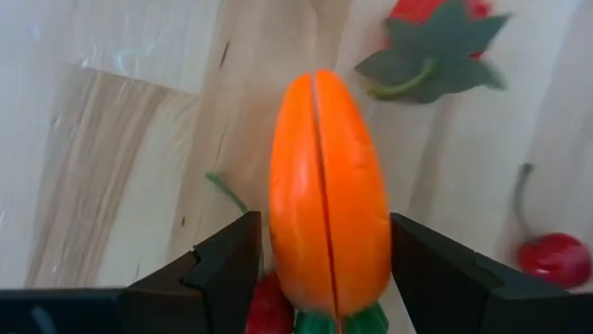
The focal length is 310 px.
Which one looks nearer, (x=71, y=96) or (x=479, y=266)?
(x=479, y=266)

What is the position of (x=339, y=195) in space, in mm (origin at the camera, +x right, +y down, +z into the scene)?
(12, 8, 84)

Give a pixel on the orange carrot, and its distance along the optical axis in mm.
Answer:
[327,187], 84 mm

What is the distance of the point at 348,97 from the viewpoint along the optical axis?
0.308 ft

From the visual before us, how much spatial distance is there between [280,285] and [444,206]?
0.069 meters

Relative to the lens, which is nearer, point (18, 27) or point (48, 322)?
point (48, 322)

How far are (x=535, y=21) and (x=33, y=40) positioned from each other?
6.63 inches

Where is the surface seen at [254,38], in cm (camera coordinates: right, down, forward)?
(-1.4, -4.1, 10.0)

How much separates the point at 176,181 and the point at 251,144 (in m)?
0.027

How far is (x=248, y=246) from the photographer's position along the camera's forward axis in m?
0.086

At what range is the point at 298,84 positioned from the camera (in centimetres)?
9.4

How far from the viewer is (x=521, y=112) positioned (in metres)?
0.119

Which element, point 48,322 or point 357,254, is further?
point 357,254

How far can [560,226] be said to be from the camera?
12.9 cm

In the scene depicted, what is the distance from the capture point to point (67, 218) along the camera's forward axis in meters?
0.096

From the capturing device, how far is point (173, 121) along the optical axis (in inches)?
3.87

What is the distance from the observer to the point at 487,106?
11.7cm

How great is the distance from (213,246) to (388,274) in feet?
0.169
